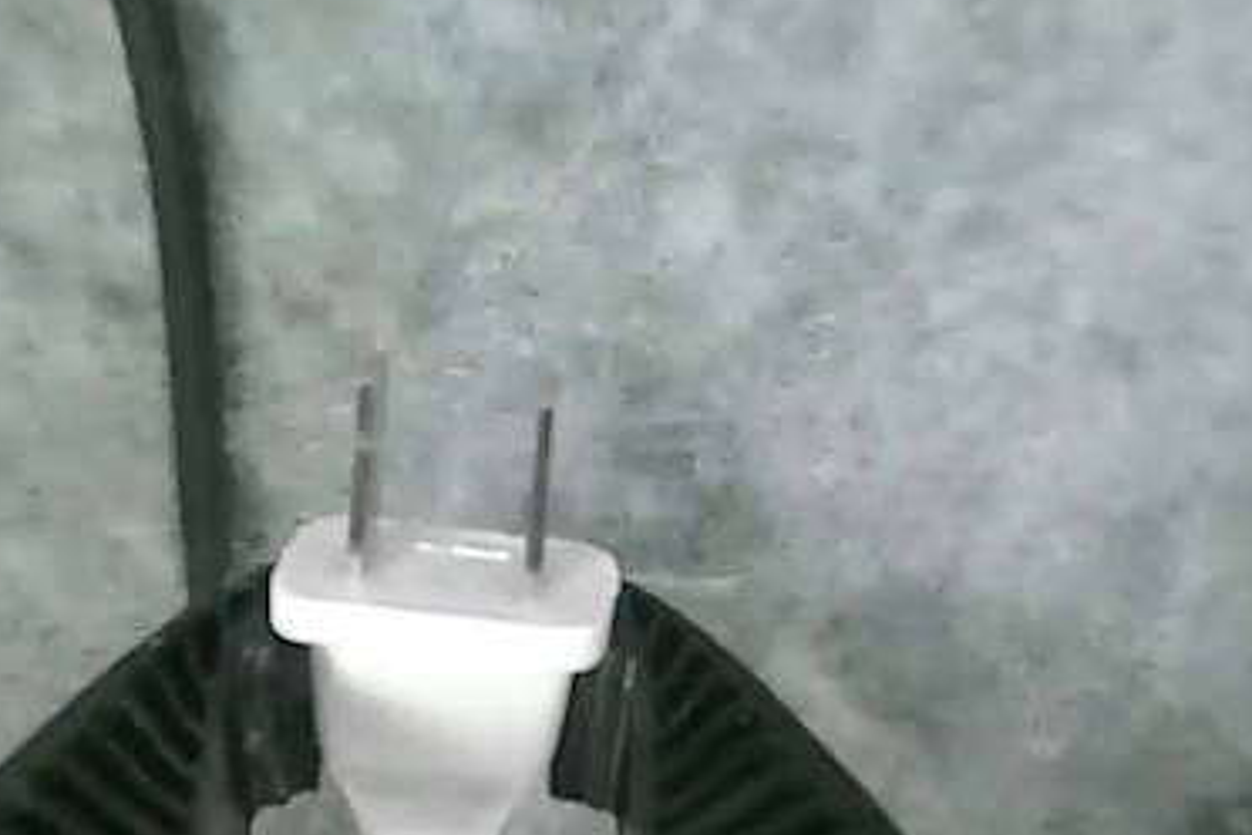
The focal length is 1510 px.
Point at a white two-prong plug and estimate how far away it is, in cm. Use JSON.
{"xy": [452, 638], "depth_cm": 11.7}
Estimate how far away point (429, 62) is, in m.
0.130
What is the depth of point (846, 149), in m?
0.129
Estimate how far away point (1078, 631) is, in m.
0.149
